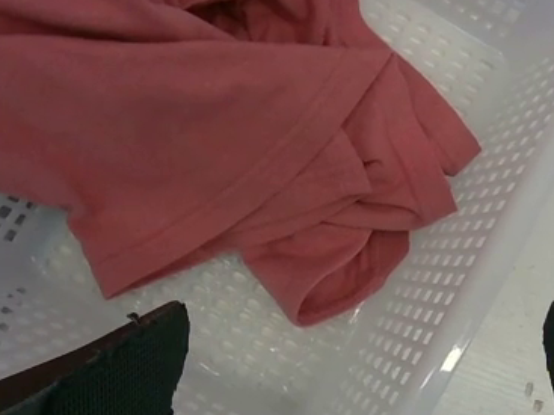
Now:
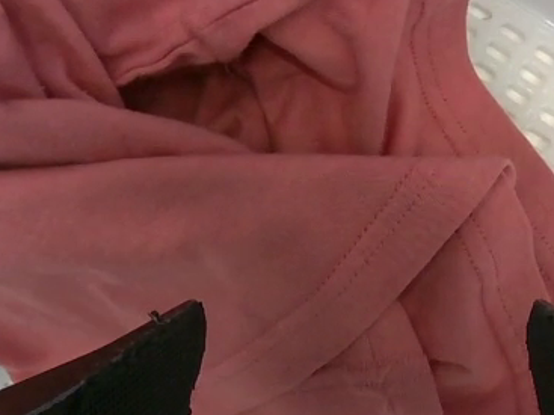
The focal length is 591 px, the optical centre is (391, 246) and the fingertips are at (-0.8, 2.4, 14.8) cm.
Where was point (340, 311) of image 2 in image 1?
[314, 129]
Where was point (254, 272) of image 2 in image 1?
[269, 106]
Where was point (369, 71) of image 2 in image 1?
[317, 6]
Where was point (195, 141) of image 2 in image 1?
[229, 37]
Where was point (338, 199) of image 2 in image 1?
[310, 65]
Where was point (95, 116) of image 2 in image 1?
[183, 20]
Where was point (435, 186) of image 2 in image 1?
[358, 60]
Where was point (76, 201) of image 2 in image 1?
[178, 59]
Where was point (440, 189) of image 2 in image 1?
[360, 62]
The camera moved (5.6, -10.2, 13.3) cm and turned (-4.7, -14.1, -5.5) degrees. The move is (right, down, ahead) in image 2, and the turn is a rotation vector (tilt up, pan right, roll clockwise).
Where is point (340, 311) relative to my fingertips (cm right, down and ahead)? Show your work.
Match in image 1: (314, 129)
Lens distortion: small
Without the rotation = (314, 129) rotated by (4.7, 14.1, 5.5) degrees = (474, 77)
Disparity in y = 77 - 311 = -234 px
Pixels from centre = 77 - 246 = -169 px
Depth = (focal length · move down - pixels from centre · move ahead) / disparity = (591 · (-10.2) - (-169) · 13.3) / (-234) = (-6028.2 - (-2247.7)) / (-234) = -3780.5 / (-234) = 16.2 cm
Right of the camera = (x - centre x) · depth / focal length = (340 - 391) · 16.2 / 591 = -1.4 cm
Down from the camera = (y - centre y) · depth / focal length = (311 - 246) · 16.2 / 591 = 1.8 cm
Offset = (right, down, depth) - fingertips = (-1.4, 1.8, 16.2) - (-0.8, 2.4, 14.8) = (-0.6, -0.6, 1.4) cm
Between the fingers? maybe
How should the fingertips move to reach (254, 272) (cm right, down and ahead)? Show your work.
Match in image 1: (269, 106)
Lens distortion: small
Without the rotation = (269, 106) rotated by (4.7, 14.1, 5.5) degrees = (431, 52)
Disparity in y = 52 - 272 = -220 px
Pixels from centre = 52 - 246 = -194 px
Depth = (focal length · move down - pixels from centre · move ahead) / disparity = (591 · (-10.2) - (-194) · 13.3) / (-220) = (-6028.2 - (-2580.2)) / (-220) = -3448 / (-220) = 15.7 cm
Right of the camera = (x - centre x) · depth / focal length = (254 - 391) · 15.7 / 591 = -3.6 cm
Down from the camera = (y - centre y) · depth / focal length = (272 - 246) · 15.7 / 591 = 0.7 cm
Offset = (right, down, depth) - fingertips = (-3.6, 0.7, 15.7) - (-0.8, 2.4, 14.8) = (-2.8, -1.7, 0.9) cm
Between the fingers? no
